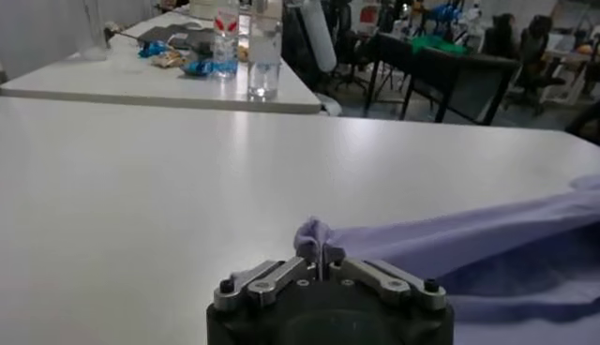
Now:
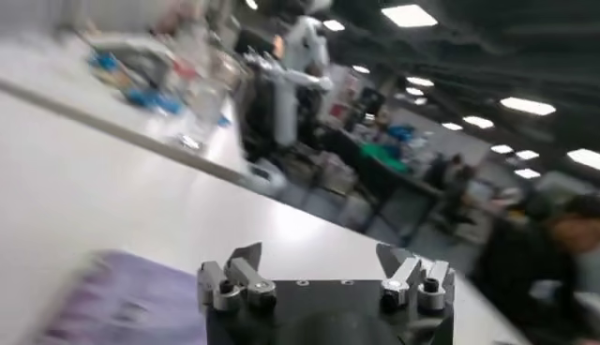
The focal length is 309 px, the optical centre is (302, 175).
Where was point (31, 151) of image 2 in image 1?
[151, 141]
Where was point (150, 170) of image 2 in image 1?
[243, 127]
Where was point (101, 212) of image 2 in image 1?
[230, 171]
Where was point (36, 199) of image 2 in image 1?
[180, 176]
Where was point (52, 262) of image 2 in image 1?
[222, 217]
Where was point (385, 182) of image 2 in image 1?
[447, 71]
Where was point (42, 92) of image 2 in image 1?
[126, 93]
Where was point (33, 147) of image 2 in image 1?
[150, 138]
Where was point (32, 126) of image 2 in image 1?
[138, 122]
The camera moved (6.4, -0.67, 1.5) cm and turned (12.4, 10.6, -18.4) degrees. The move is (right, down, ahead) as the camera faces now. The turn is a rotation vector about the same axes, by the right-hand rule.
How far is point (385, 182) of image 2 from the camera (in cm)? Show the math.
In image 1: (447, 71)
Lens distortion: small
With the camera's turn undone = (447, 71) rotated by (-12.4, -10.6, 18.4) degrees = (392, 182)
Shift in x = 392 − 385 = 7 px, too small to triangulate
Depth by eye ≈ 222.6 cm
